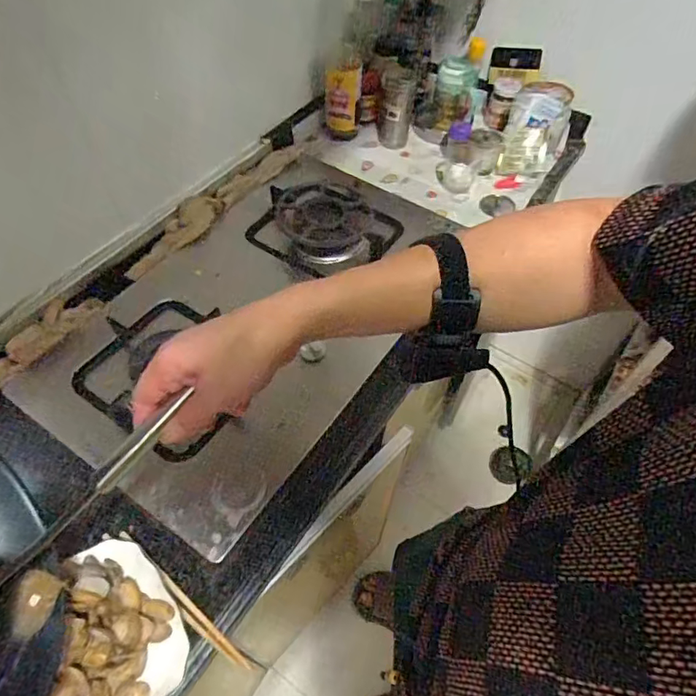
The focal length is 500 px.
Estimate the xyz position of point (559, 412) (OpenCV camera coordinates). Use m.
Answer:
(0.715, 0.219, 1.702)

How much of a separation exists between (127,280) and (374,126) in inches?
24.25

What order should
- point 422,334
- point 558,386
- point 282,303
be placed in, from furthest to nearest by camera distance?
1. point 558,386
2. point 422,334
3. point 282,303

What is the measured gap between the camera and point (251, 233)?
0.928 m

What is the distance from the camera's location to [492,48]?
1102 millimetres

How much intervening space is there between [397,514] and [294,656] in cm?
45.3

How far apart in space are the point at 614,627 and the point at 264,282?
0.812 metres

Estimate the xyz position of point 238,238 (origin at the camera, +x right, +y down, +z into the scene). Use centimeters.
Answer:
(-20.8, -20.7, 96.2)

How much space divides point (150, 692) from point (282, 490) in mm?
262

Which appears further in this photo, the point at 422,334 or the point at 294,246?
the point at 294,246

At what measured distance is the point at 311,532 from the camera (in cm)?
68.4

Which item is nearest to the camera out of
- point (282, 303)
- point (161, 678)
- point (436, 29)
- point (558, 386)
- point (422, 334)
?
point (282, 303)

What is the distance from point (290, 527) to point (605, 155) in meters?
1.037

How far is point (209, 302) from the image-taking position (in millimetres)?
880

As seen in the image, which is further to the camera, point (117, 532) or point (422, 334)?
point (117, 532)

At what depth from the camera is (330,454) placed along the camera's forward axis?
0.702m

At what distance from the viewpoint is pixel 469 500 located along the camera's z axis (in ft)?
4.898

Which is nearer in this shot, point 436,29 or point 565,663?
point 565,663

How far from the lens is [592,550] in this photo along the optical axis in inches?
10.97

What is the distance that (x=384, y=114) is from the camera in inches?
42.95

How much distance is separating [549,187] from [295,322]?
2.959 ft

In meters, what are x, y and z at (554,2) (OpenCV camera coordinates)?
(0.390, -0.654, 0.985)

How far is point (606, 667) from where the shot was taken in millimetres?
241
